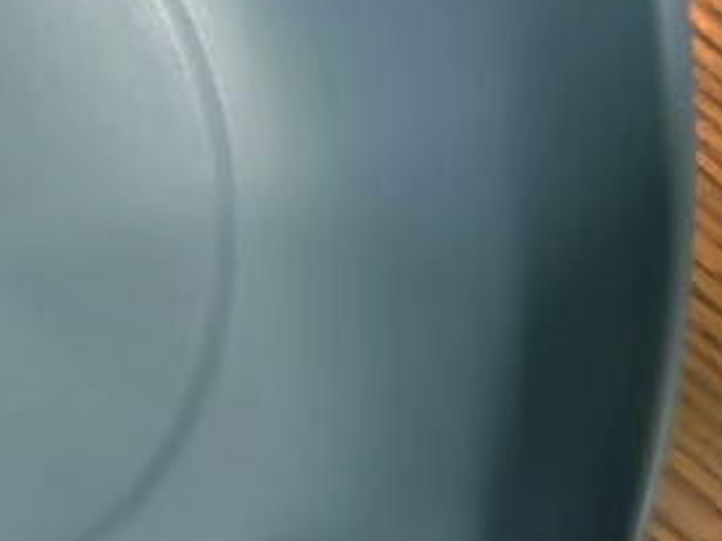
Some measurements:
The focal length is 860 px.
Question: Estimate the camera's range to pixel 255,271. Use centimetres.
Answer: Close to 10.8 centimetres.

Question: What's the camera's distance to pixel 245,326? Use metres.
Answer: Pixel 245,326 sits about 0.110 metres away.

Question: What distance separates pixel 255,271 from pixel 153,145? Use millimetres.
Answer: It's about 20 millimetres.

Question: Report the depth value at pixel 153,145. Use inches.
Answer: It's roughly 4.2 inches from the lens.

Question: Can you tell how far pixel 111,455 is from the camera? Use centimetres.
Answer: It's 11.5 centimetres away.

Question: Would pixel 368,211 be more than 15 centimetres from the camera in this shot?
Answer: no

